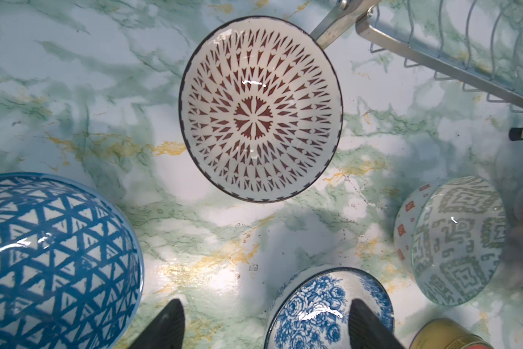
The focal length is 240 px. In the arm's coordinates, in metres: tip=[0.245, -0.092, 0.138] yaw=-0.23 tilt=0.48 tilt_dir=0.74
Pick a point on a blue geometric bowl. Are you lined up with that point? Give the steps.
Blue geometric bowl: pixel (24, 263)
Where the gripper would land: (220, 222)
Error right in the image ≈ -0.140 m
Error up in the image ≈ -0.012 m
Image right, in the arm's axes = (cos(yaw), sin(yaw)) = (cos(-0.23), sin(-0.23)) = (0.974, -0.228)
Image up, in the arm's axes = (-sin(yaw), cos(yaw)) = (0.228, 0.974)
Move = error right * image right + error up * image up = -0.140 * (0.974, -0.228) + (-0.012) * (0.228, 0.974) = (-0.139, 0.020) m
Goal = tip + move = (0.245, -0.092) + (-0.139, 0.020) = (0.106, -0.072) m
Length of the move = sqrt((-0.139)^2 + 0.020^2) = 0.140 m
Lined up (within 0.02 m)? 0.140 >= 0.02, so no
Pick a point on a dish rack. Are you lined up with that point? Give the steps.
Dish rack: pixel (502, 29)
Where the gripper would land: (220, 222)
Error right in the image ≈ 0.347 m
Error up in the image ≈ 0.198 m
Image right, in the arm's axes = (cos(yaw), sin(yaw)) = (cos(-0.23), sin(-0.23)) = (0.974, -0.228)
Image up, in the arm's axes = (-sin(yaw), cos(yaw)) = (0.228, 0.974)
Move = error right * image right + error up * image up = 0.347 * (0.974, -0.228) + 0.198 * (0.228, 0.974) = (0.383, 0.114) m
Goal = tip + move = (0.245, -0.092) + (0.383, 0.114) = (0.628, 0.022) m
Length of the move = sqrt(0.383^2 + 0.114^2) = 0.400 m
Lined up (within 0.02 m)? 0.400 >= 0.02, so no
